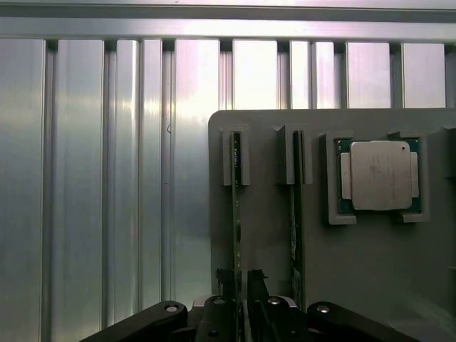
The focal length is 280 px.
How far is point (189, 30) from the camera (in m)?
0.19
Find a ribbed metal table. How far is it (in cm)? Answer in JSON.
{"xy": [107, 185], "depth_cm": 18.9}
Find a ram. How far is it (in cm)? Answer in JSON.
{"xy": [236, 206], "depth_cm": 16.5}
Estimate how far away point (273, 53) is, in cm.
19.5
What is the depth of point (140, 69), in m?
0.19
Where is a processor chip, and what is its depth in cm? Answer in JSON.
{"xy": [380, 174], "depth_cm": 17.1}
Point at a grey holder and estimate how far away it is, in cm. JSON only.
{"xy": [265, 214], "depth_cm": 18.1}
